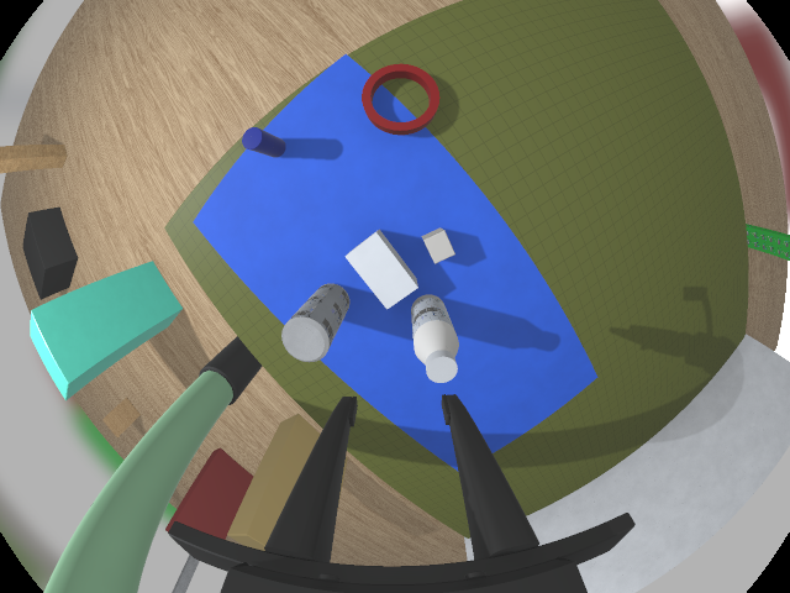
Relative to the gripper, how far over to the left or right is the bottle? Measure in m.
right 0.038 metres

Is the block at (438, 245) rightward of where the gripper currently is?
yep

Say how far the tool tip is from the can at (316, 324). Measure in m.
0.171 metres

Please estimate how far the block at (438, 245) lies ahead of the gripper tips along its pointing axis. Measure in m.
0.232 metres

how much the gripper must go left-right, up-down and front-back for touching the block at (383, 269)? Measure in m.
left 0.017 metres; up 0.016 metres; forward 0.231 metres

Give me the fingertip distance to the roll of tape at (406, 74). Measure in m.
0.379 metres

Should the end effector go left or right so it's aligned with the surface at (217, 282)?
left

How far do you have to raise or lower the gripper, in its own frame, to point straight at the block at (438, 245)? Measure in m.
up 0.046 metres

